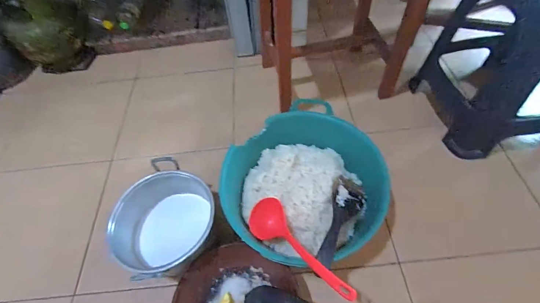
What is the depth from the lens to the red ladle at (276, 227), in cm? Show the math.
Edges: (264, 198), (352, 301)
Physical size across the line of sight ≈ 26.0 cm
Apparent size = √((352 − 264)² + (301 − 198)²) = 135 px
Focal length ≈ 290 px
Distance = focal length × physical size ÷ apparent size = 290 × 26.0 ÷ 135 = 55.9 cm
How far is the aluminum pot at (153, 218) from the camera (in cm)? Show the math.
Edges: (208, 185), (131, 278)
Physical size across the line of sight ≈ 28.7 cm
Apparent size = √((208 − 131)² + (278 − 185)²) = 121 px
Distance = focal length × physical size ÷ apparent size = 290 × 28.7 ÷ 121 = 68.8 cm
